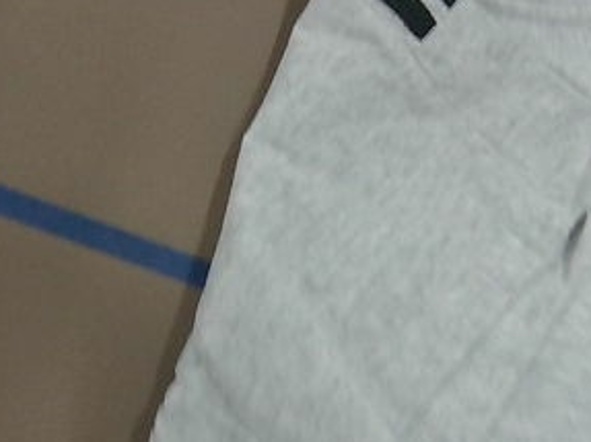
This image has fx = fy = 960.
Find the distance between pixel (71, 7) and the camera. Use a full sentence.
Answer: Along the camera's viewing axis, pixel (71, 7) is 36.1 centimeters out.
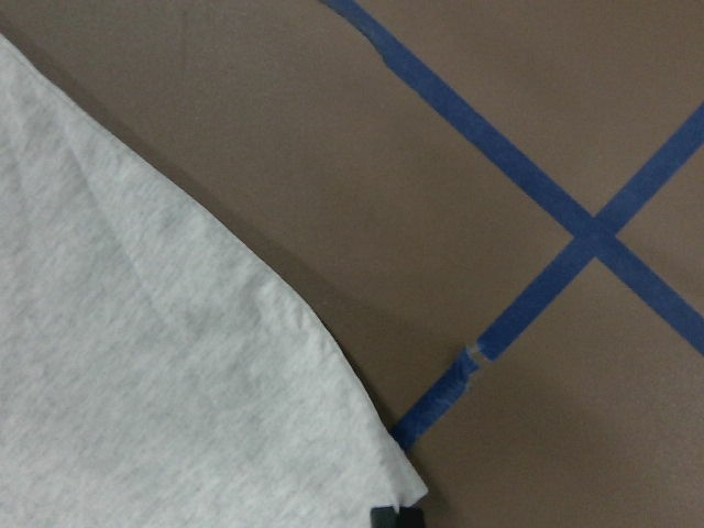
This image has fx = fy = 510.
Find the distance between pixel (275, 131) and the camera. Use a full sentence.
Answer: Along the camera's viewing axis, pixel (275, 131) is 19.9 centimeters out.
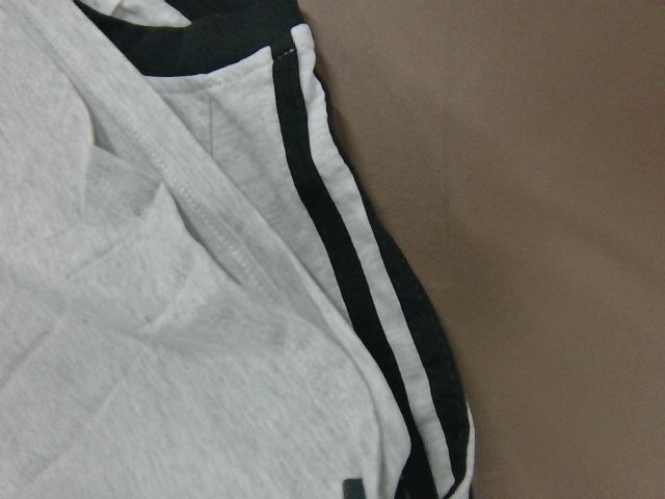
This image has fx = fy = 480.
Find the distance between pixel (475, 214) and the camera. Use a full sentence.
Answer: Along the camera's viewing axis, pixel (475, 214) is 18.0 centimeters out.
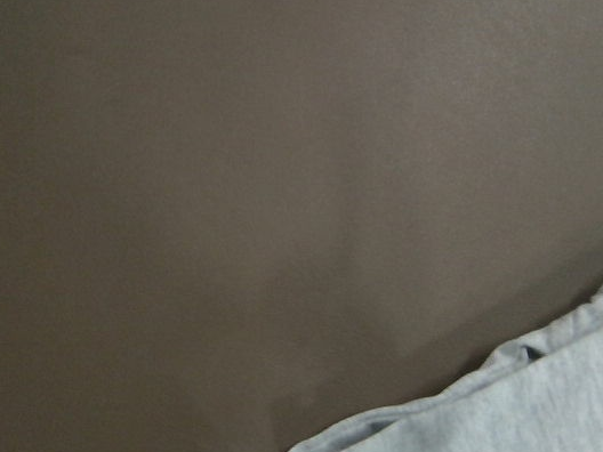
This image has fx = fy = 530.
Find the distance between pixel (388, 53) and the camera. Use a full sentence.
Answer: Along the camera's viewing axis, pixel (388, 53) is 17.2 centimeters out.
